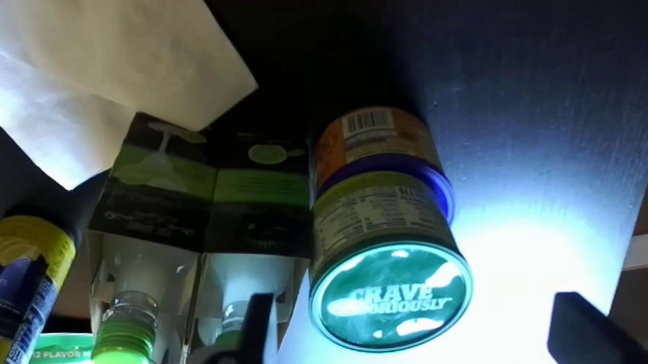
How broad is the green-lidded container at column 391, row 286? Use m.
The green-lidded container at column 391, row 286 is roughly 0.072 metres across.
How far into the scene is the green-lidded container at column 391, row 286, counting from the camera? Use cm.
Along the camera's viewing axis, the green-lidded container at column 391, row 286 is 24.7 centimetres out.
